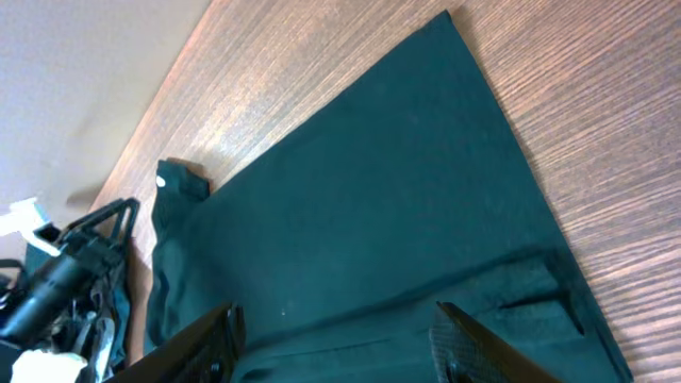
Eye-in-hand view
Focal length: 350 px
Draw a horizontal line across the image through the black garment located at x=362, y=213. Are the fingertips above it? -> No.
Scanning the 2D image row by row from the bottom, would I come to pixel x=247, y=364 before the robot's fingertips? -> Yes.
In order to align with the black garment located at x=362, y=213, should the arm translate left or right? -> Right.
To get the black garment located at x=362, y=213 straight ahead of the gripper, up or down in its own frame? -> Down.
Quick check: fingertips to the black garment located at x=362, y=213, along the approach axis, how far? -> 223 millimeters.
